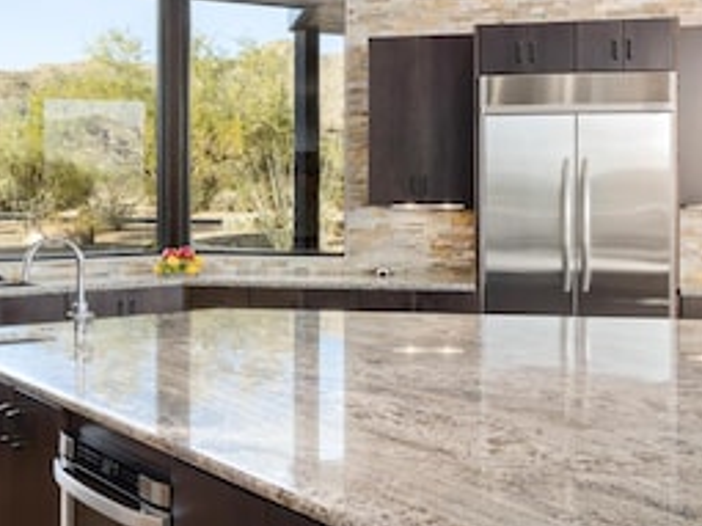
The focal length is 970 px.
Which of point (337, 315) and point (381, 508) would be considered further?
point (337, 315)

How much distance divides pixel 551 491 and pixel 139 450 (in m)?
0.96

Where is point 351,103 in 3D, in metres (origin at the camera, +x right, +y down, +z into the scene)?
(0.00, -1.04, 6.21)

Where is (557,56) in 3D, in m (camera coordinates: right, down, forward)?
(1.16, -1.17, 5.42)

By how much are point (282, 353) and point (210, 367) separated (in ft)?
0.99

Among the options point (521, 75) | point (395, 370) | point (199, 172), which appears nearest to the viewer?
point (395, 370)

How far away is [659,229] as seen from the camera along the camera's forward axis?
210 inches

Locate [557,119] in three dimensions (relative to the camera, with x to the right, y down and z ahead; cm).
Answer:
(116, -81, 541)

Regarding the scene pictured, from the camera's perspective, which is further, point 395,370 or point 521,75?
point 521,75

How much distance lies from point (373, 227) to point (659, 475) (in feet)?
15.0

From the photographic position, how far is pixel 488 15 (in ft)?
19.4

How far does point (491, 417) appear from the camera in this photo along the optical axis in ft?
7.07

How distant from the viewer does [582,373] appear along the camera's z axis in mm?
2666

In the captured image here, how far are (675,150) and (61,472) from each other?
4072mm

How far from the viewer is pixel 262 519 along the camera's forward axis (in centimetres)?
175

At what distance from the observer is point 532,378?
2.58m

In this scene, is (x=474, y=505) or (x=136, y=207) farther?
(x=136, y=207)

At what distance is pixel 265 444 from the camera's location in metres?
1.90

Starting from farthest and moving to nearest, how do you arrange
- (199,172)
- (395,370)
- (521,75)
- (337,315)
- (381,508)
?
(199,172) → (521,75) → (337,315) → (395,370) → (381,508)

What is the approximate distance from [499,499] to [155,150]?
5214 millimetres

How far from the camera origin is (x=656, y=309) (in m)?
5.37

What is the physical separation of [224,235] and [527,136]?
2.19m

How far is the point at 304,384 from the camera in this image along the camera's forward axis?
2.49 m
